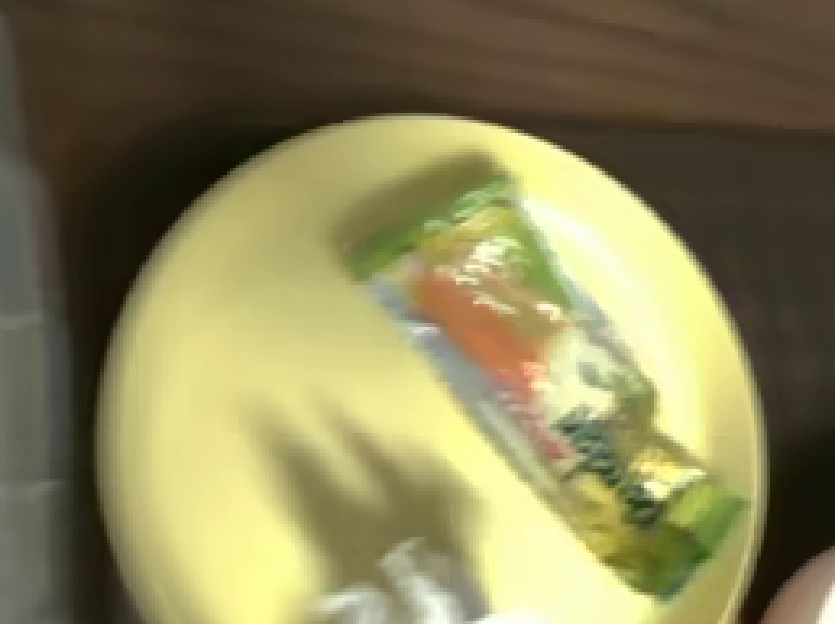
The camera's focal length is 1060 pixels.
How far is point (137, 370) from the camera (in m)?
0.272
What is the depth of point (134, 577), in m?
0.258
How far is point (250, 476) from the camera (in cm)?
28.7
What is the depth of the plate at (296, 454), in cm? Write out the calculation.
Physical size ≈ 18.6 cm
Edge pixels: (100, 396), (762, 502)
Size in the image = √((762 - 100)² + (502 - 396)²) = 670 px
Distance = focal length × physical size / size in the image = 1060 × 18.6 / 670 = 29.4 cm
